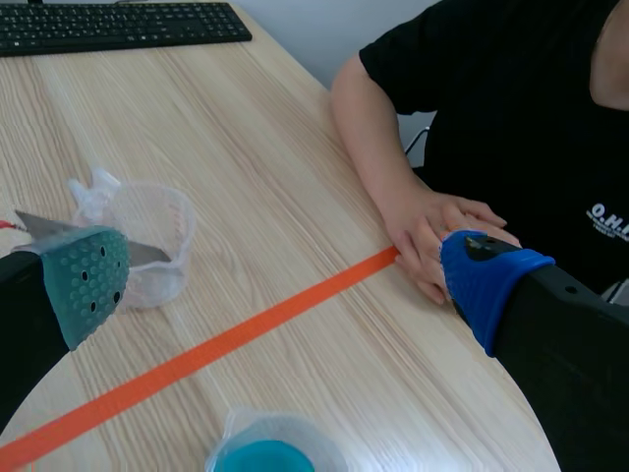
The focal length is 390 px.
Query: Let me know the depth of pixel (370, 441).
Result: around 12.9 in
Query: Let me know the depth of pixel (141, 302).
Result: around 13.3 in
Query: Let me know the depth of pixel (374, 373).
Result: around 14.4 in
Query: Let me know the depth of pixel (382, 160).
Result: around 19.7 in
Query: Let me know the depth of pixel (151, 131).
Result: around 19.6 in
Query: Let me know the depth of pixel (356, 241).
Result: around 18.3 in
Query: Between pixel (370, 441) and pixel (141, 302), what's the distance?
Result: around 9.2 in
